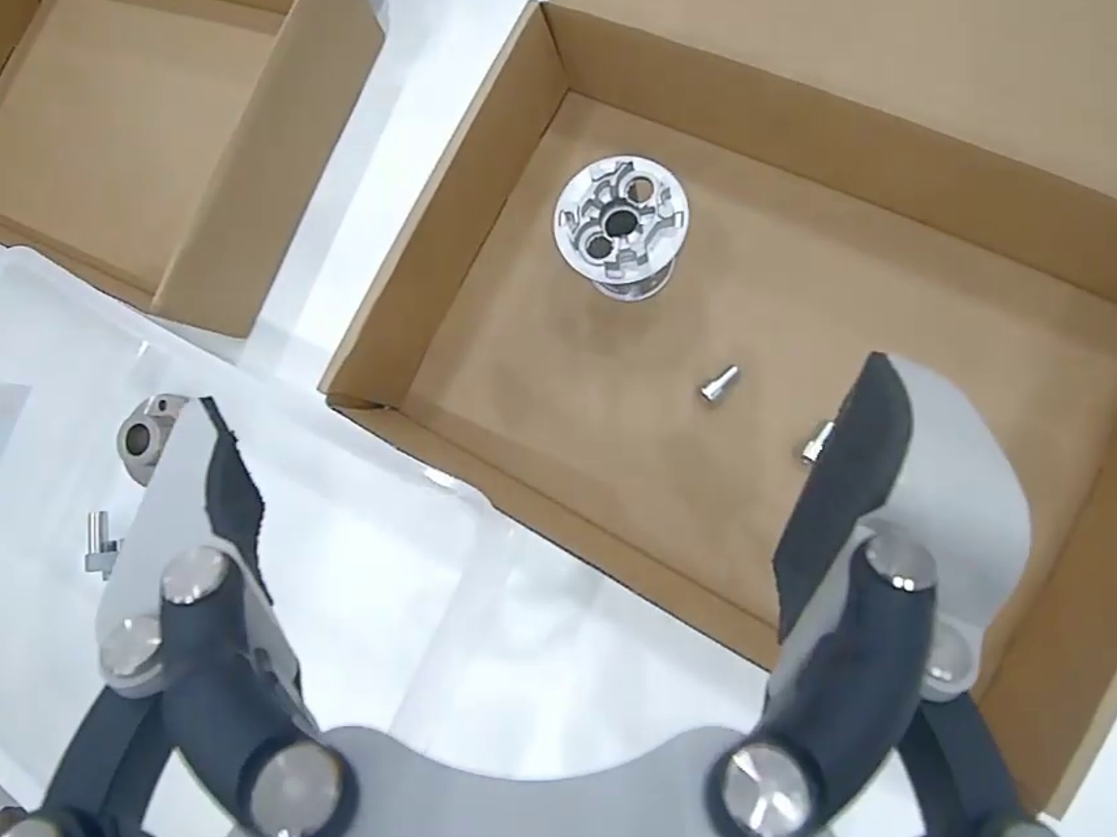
Input: the metal hub @ (617, 222), width
(in centimetres) Tell me briefly.
Output: Around 5.8 cm across.
